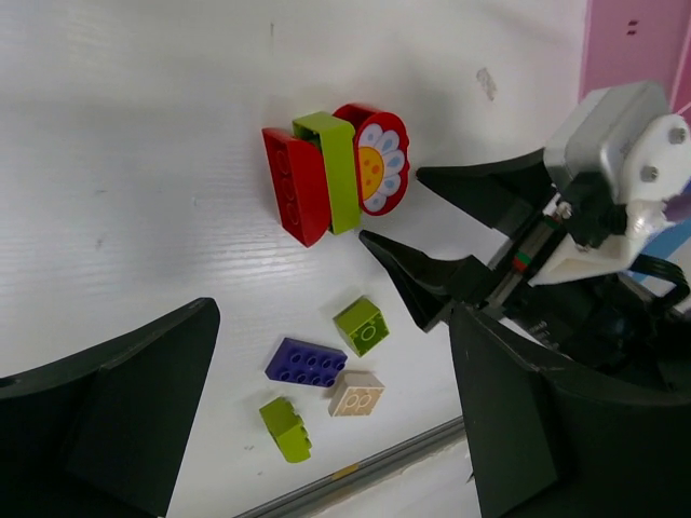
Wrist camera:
Is the purple brick located at (300, 362) nearer to the camera than the red lego located at (296, 162), or the other way round? The red lego.
Estimate the lime brick located at (284, 423)'s real width, not how big it looks in the image. 2.3cm.
Do you know how wide the green brick located at (361, 324) is? 3.5cm.
